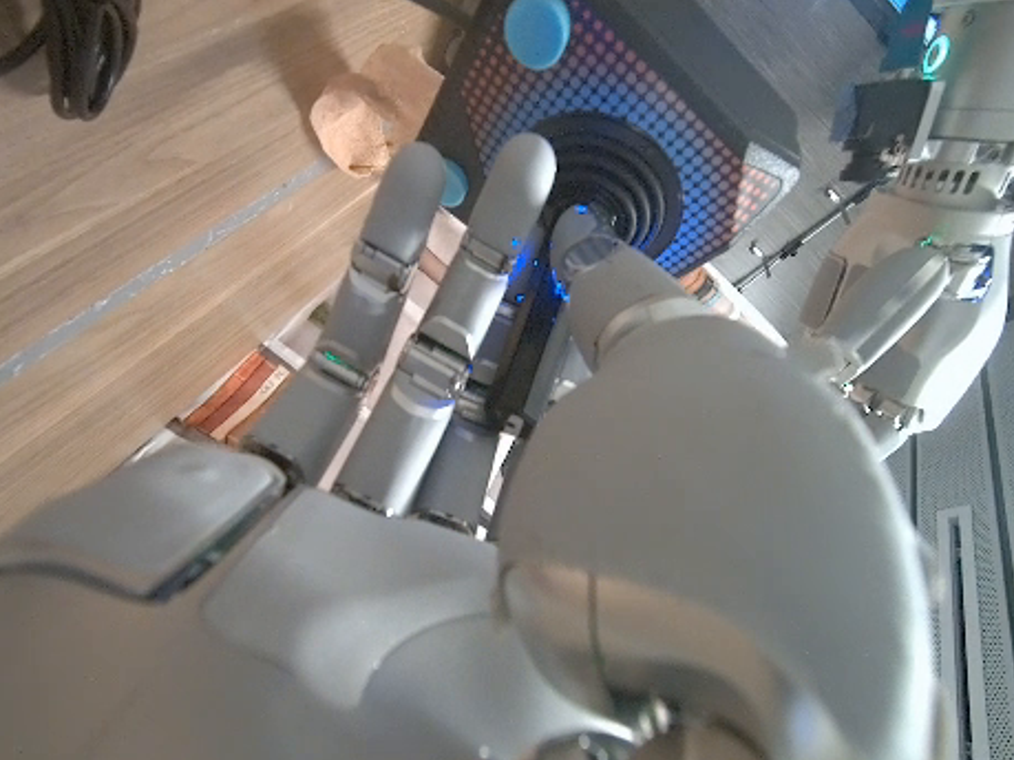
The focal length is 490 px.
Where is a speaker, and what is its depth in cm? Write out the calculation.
Position in the image: (661, 115)
Endpoints: (451, 72), (797, 166)
Span in pixels = √((797 − 451)² + (166 − 72)²) = 359 px
Physical span ≈ 9.2 cm
Distance from the camera = focal length × physical span / span in pixels = 490 × 9.2 / 359 = 12.6 cm
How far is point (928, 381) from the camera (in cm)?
25.0
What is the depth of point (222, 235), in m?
0.41
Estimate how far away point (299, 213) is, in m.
0.49
